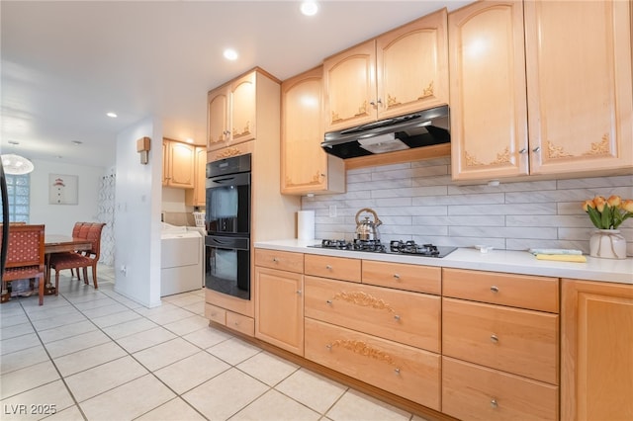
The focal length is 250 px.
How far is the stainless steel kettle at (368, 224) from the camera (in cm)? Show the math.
Opposite edges: (367, 207), (367, 240)
Actual span ≈ 26.5 cm
Apparent span = 240 - 207 = 33 px
Distance = focal length · actual span / apparent span = 250 · 26.5 / 33 = 200.8 cm
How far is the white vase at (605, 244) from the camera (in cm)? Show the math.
Opposite edges: (589, 244), (626, 244)
Actual span ≈ 19.3 cm
Apparent span = 626 - 589 = 37 px
Distance = focal length · actual span / apparent span = 250 · 19.3 / 37 = 130.4 cm
